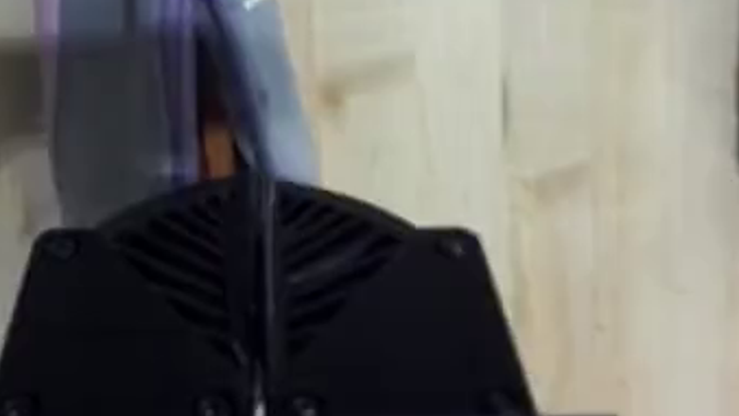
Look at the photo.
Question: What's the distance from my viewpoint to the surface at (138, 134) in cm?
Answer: 21.5

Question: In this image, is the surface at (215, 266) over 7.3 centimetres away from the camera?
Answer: Yes.

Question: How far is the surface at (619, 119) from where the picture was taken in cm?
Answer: 40.2

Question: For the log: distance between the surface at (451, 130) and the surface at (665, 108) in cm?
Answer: 12.0

